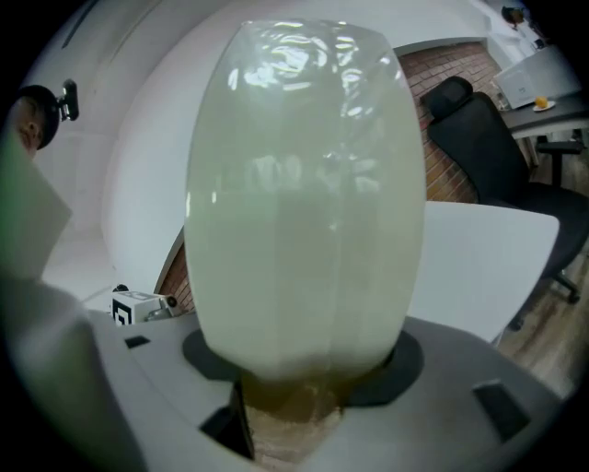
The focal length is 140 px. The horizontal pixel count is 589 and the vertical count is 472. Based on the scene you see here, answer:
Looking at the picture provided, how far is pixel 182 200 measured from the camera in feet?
1.98

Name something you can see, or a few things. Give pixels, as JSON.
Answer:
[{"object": "folder", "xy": [304, 203]}]
